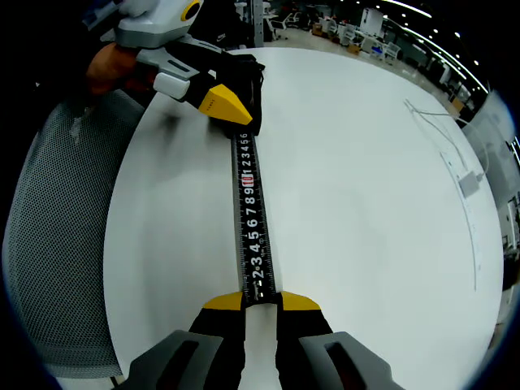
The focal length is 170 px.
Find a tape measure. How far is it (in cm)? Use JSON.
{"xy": [255, 260], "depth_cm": 11.5}
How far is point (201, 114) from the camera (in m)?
0.21
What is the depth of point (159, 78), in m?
0.10
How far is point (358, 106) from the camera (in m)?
0.21
